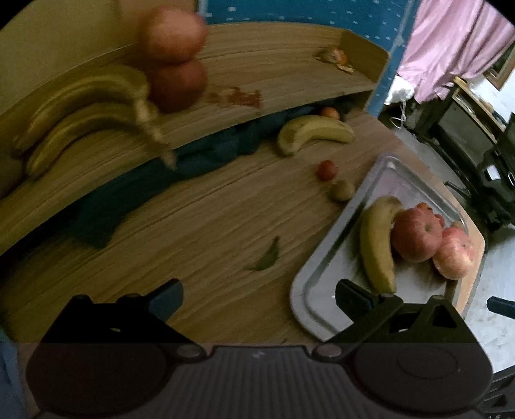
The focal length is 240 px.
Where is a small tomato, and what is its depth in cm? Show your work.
Pixel: (327, 169)
Opposite edges: (323, 160), (328, 180)
Size in pixels = √((328 - 323)² + (180 - 160)²) = 21 px
True size ≈ 2.6 cm
Distance from the camera = focal length × true size / size in pixels = 240 × 2.6 / 21 = 29.7 cm
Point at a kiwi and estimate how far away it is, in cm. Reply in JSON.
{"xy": [341, 190], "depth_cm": 26.5}
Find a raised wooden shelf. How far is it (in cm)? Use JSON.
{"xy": [274, 74], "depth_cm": 28.5}
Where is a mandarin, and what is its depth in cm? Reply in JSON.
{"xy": [329, 112], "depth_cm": 32.7}
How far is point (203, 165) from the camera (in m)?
0.256
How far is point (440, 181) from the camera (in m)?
0.344
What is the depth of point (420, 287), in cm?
23.9
